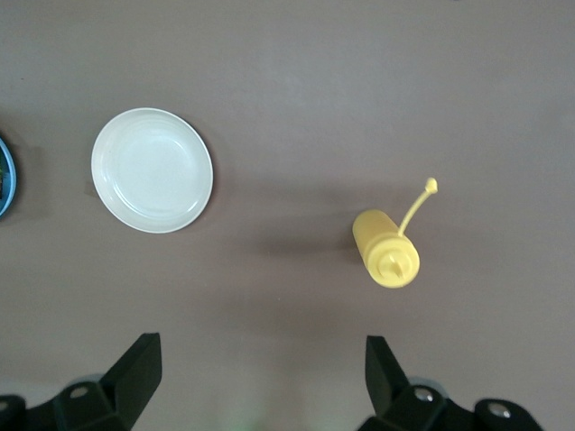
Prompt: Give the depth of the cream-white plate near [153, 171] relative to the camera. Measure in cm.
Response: roughly 57.0 centimeters

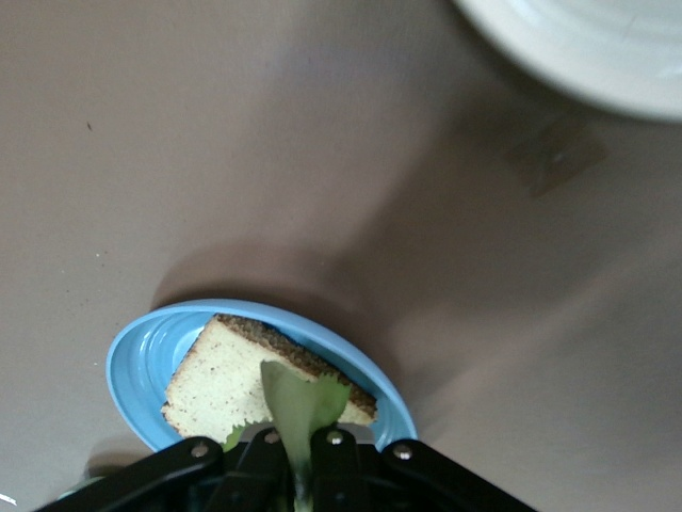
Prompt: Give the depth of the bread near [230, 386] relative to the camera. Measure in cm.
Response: roughly 24.4 centimeters

